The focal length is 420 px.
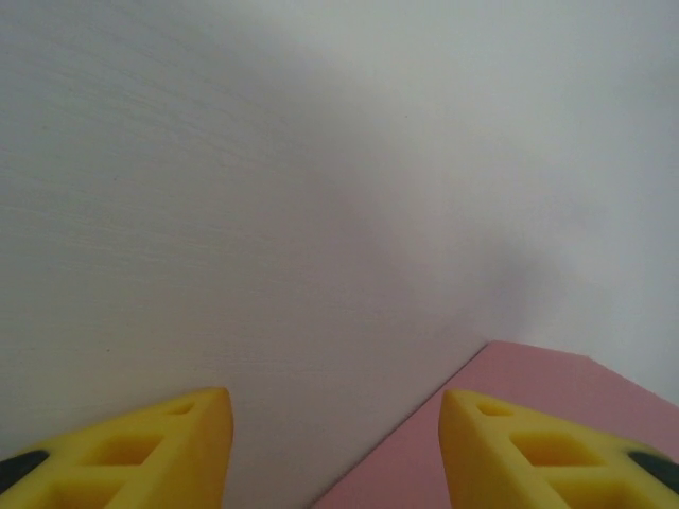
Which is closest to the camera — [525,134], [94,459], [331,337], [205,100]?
[94,459]

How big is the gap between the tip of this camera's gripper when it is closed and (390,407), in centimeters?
5.5

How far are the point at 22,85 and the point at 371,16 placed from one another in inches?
3.48

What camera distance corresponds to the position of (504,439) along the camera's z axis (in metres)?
0.068

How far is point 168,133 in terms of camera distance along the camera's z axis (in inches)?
3.29

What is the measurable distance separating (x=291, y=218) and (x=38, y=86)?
2.24 inches

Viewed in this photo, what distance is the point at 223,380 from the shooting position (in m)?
0.098

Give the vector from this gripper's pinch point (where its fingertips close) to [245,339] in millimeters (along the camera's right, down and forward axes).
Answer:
(-24, -14, 8)

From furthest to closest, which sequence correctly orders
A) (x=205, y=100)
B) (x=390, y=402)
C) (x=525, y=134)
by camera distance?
(x=525, y=134) > (x=390, y=402) > (x=205, y=100)

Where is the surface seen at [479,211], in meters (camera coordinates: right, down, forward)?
(0.058, -0.017, 0.167)

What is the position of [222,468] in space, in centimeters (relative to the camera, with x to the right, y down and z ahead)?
(-2.4, 4.5, 8.6)

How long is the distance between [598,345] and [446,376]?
0.652 feet

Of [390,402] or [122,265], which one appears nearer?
[122,265]

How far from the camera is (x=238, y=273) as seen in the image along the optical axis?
0.320 ft

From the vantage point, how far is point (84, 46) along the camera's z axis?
72mm

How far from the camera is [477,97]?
0.157m

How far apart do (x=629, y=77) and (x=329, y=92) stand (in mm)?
274

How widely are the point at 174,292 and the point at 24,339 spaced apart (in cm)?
2.7

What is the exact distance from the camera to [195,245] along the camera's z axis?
0.295 ft

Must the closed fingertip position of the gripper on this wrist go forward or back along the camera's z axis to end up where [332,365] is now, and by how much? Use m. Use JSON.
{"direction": "forward", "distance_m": 0.028}

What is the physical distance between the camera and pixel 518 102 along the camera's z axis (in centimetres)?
17.9

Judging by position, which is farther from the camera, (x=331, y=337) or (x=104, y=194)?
(x=331, y=337)

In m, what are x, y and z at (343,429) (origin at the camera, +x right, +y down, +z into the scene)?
(0.002, 0.054, 0.127)

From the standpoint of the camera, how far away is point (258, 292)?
102 millimetres

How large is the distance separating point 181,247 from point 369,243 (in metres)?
0.057

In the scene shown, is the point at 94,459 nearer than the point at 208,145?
Yes

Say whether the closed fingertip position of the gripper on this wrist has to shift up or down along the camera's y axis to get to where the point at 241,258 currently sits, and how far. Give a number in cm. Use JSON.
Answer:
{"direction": "up", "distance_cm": 3.4}
